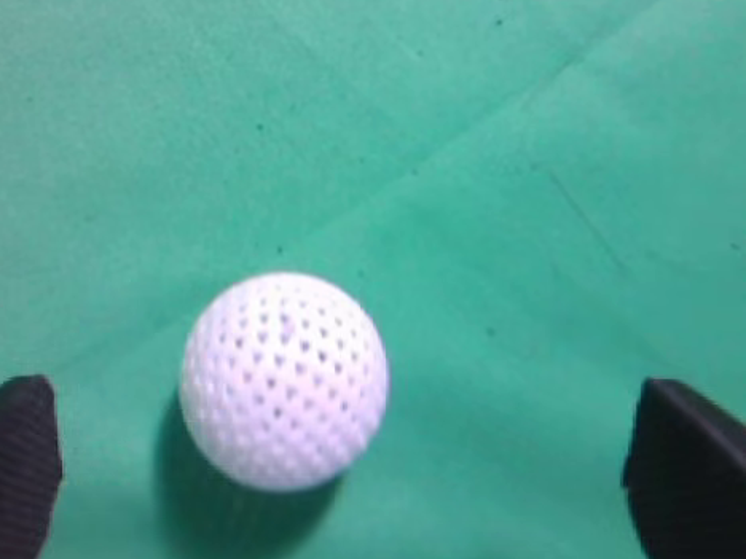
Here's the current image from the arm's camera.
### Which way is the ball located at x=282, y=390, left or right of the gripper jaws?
left

